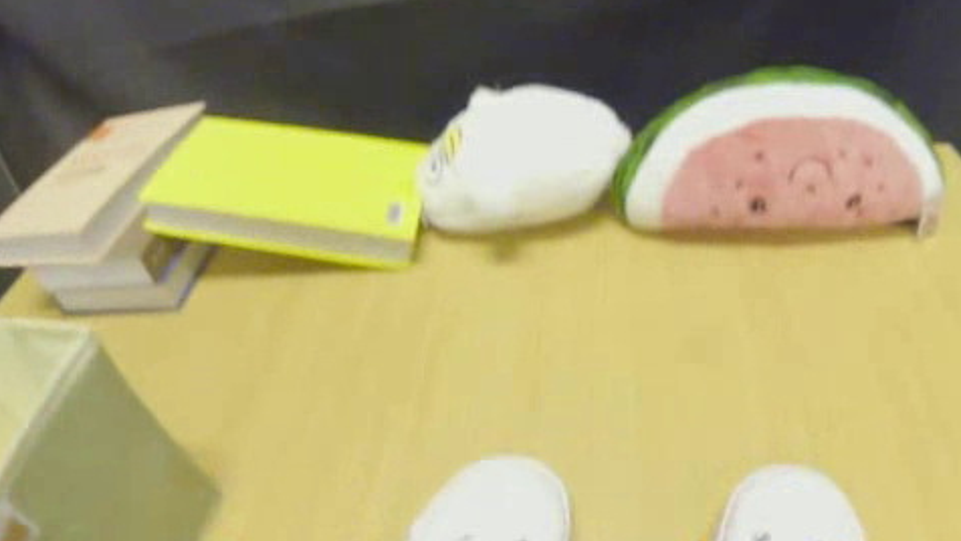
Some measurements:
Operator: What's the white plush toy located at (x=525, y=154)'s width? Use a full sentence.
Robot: The white plush toy located at (x=525, y=154) is roughly 6.4 inches across.
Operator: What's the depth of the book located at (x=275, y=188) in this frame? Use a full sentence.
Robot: The distance from the camera to the book located at (x=275, y=188) is 20.2 inches.
